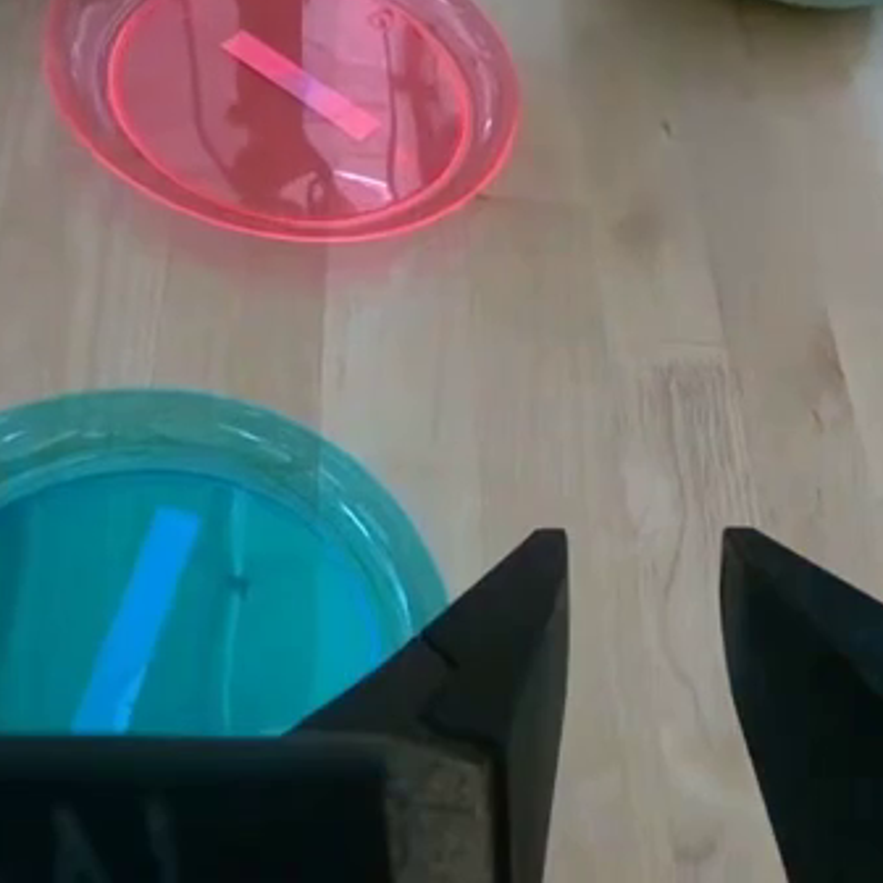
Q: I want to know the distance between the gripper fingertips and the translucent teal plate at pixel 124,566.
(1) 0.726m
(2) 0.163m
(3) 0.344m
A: (2)
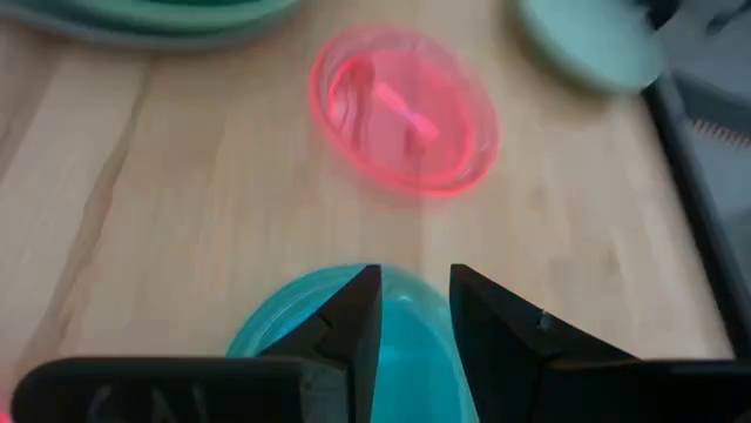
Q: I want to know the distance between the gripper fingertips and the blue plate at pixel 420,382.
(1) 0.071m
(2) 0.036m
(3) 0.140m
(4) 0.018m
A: (3)
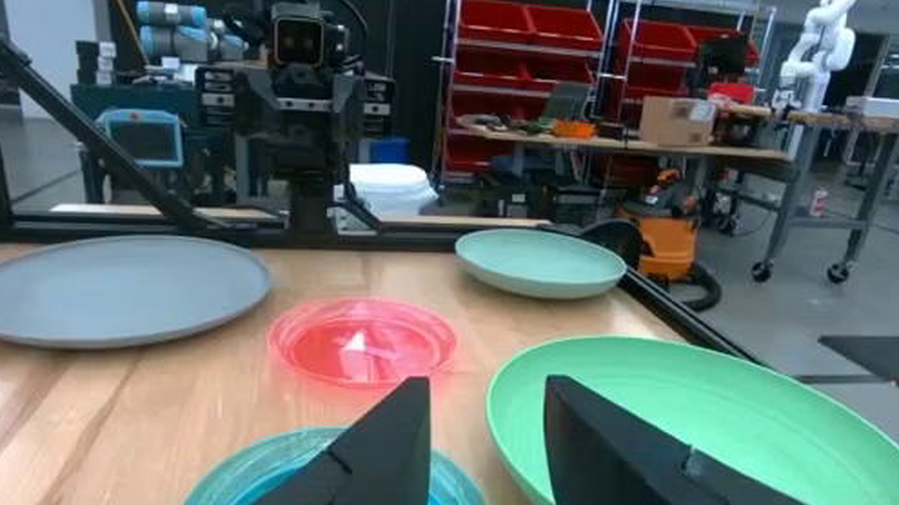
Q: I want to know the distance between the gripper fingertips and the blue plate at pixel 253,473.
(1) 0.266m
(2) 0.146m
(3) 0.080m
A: (1)
